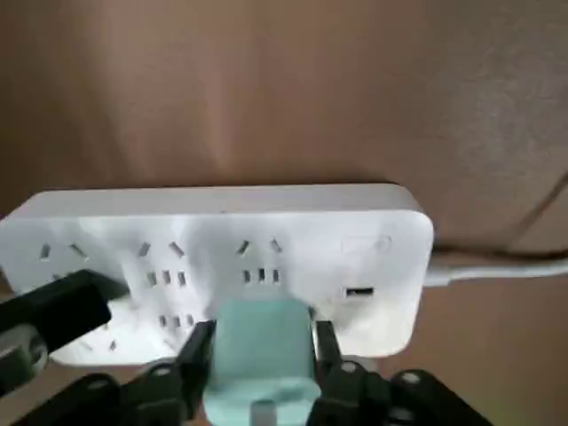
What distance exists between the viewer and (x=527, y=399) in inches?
9.84

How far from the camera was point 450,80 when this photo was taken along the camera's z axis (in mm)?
139

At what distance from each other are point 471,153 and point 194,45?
0.417 feet

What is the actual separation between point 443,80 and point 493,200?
0.220 ft

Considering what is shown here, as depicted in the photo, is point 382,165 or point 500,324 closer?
point 382,165

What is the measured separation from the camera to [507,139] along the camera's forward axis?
15.3 centimetres

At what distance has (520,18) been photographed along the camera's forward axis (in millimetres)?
130

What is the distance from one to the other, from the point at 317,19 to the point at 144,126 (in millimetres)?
81

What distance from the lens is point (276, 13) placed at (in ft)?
0.411

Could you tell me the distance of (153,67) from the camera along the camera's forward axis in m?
0.132

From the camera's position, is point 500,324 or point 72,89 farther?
point 500,324

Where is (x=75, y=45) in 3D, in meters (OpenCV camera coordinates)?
(-0.078, -0.063, 0.127)

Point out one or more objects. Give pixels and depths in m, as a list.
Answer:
- teal phone charger (261, 360): 0.123 m

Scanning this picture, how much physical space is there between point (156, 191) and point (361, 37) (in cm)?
10.5

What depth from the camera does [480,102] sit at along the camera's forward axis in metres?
0.144

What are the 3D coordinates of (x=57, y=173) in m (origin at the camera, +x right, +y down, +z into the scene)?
(-0.101, -0.018, 0.150)

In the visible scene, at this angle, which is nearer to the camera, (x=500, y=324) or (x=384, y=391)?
(x=384, y=391)

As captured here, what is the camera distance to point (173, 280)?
147 mm
